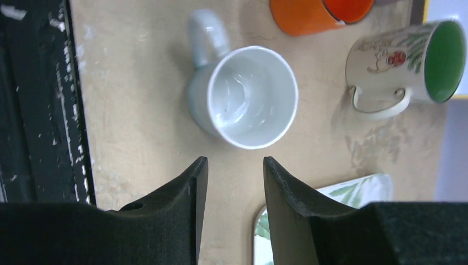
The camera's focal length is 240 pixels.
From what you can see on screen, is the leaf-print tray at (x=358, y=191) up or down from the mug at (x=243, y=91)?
down
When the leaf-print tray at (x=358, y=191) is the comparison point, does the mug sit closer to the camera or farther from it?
closer
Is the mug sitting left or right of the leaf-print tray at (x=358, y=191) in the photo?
left
